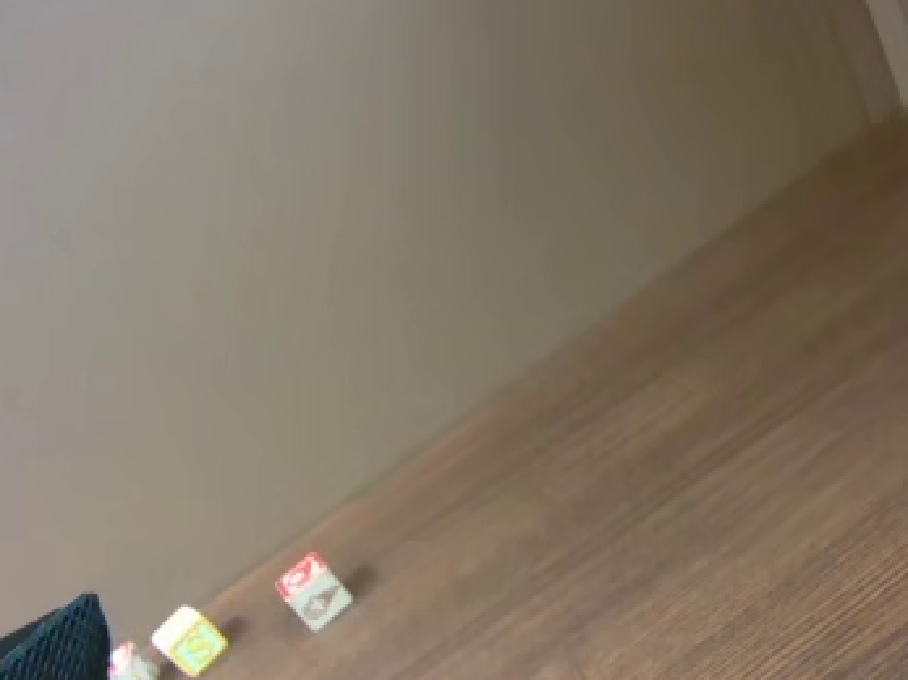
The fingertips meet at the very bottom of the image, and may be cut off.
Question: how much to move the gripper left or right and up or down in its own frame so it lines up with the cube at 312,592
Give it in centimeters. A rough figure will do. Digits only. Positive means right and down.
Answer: [-12, 27]

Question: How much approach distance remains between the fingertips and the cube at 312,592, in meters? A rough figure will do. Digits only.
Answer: 0.32

